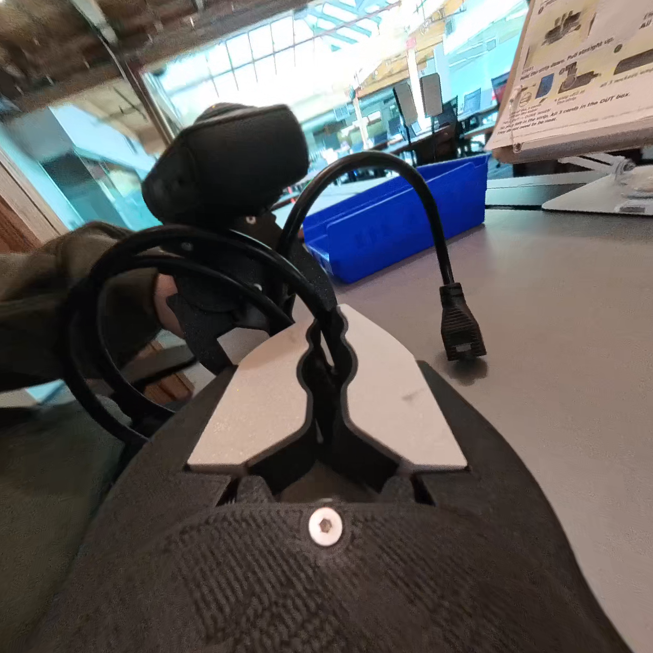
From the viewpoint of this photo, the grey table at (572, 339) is 8.6 inches away.
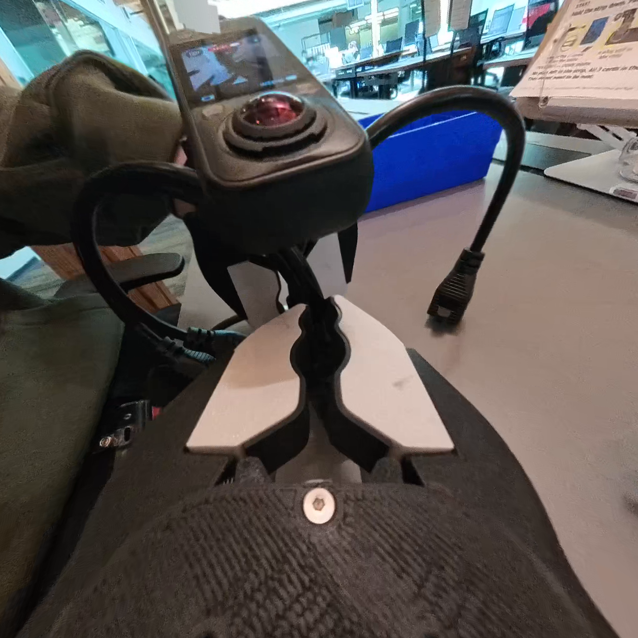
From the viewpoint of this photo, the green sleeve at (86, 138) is 6.4 inches away.
